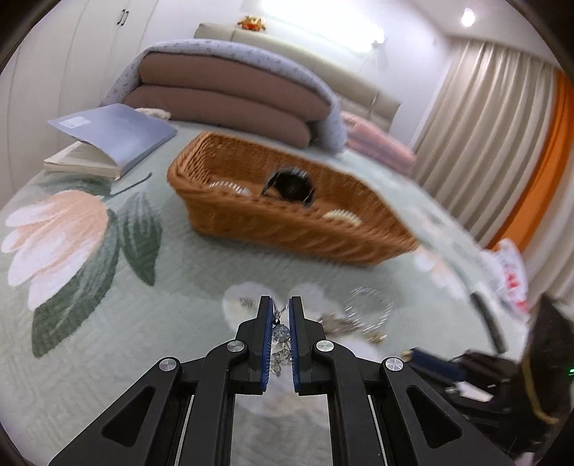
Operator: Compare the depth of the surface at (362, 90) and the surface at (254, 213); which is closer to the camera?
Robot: The surface at (254, 213)
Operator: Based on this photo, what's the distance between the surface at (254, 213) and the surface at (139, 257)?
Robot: 107 mm
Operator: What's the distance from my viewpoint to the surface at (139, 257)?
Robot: 162 mm
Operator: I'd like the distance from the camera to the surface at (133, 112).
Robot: 338 mm
